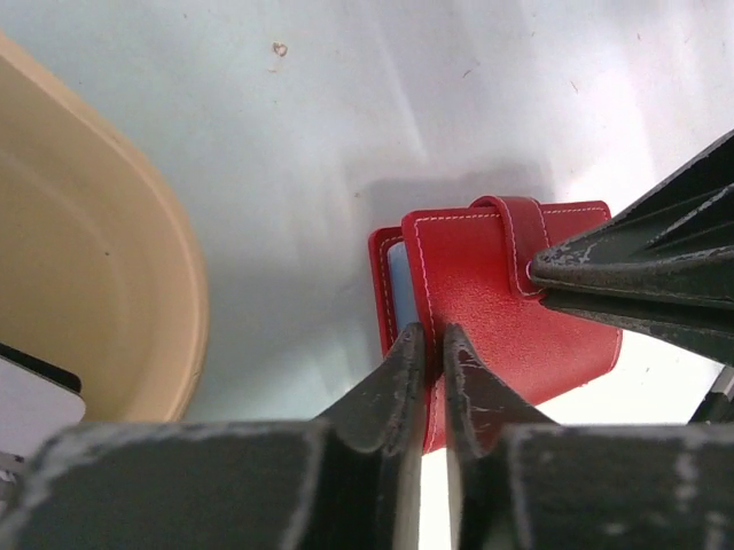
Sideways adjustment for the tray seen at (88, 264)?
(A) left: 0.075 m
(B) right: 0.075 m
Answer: (A)
